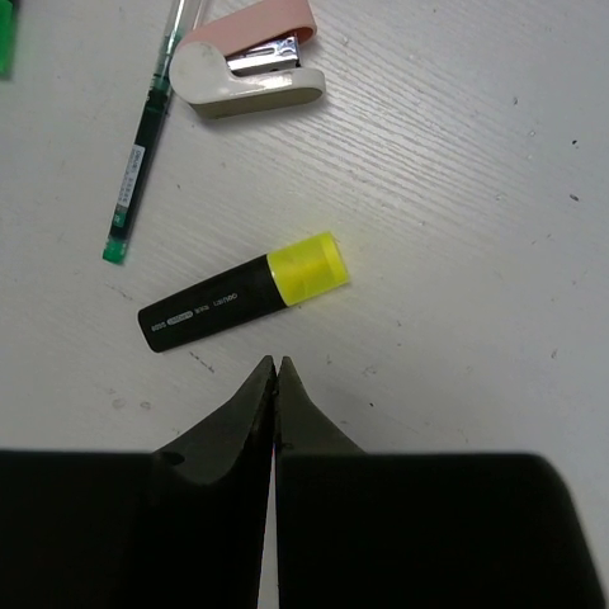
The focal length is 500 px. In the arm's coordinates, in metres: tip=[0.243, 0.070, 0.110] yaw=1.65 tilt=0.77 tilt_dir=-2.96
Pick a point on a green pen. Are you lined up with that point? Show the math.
Green pen: at (140, 157)
Going straight down, the gripper lands at: (305, 320)
Gap right in the image ~ -0.080 m
Gap up in the image ~ 0.080 m
Image right, in the arm's axes = (cos(yaw), sin(yaw)) = (cos(1.65), sin(1.65)) = (-0.079, 0.997)
Image up, in the arm's axes = (-sin(yaw), cos(yaw)) = (-0.997, -0.079)
Move = gap right * image right + gap up * image up = -0.080 * (-0.079, 0.997) + 0.080 * (-0.997, -0.079) = (-0.073, -0.086) m
New position = tip + move = (0.243, 0.070) + (-0.073, -0.086) = (0.170, -0.016) m
Length of the move = sqrt((-0.073)**2 + (-0.086)**2) = 0.113 m
Lined up (within 0.02 m)? 0.113 >= 0.02, so no
